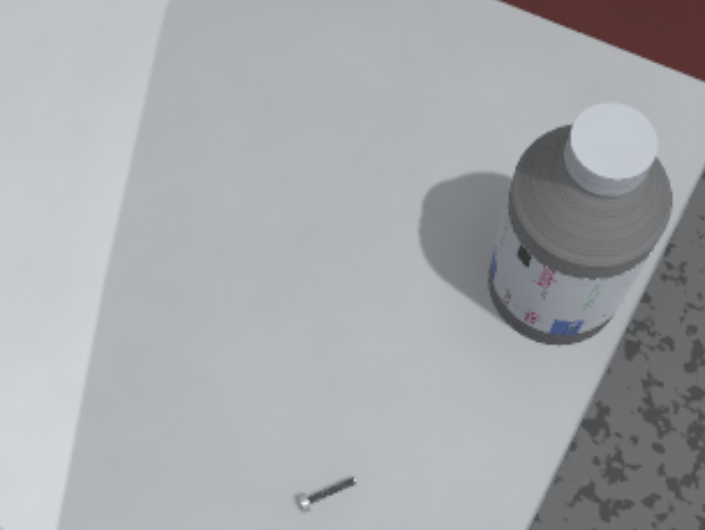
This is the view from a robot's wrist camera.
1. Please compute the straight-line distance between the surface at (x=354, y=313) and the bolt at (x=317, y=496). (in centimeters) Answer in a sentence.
Between the surface at (x=354, y=313) and the bolt at (x=317, y=496), the distance is 8.4cm.
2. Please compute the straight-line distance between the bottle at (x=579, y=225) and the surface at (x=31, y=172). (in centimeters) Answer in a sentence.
Between the bottle at (x=579, y=225) and the surface at (x=31, y=172), the distance is 27.0cm.
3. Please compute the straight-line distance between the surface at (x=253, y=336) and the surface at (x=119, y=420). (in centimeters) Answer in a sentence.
Between the surface at (x=253, y=336) and the surface at (x=119, y=420), the distance is 6.8cm.
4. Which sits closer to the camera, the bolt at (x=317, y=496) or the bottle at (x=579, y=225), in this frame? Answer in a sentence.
Comparing the bolt at (x=317, y=496) with the bottle at (x=579, y=225), the nearer to the camera is the bottle.
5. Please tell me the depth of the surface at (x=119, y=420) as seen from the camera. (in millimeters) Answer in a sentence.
The range from the camera to the surface at (x=119, y=420) is 467mm.
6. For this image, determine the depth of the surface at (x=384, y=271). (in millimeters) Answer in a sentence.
The surface at (x=384, y=271) sits 492mm from the camera.
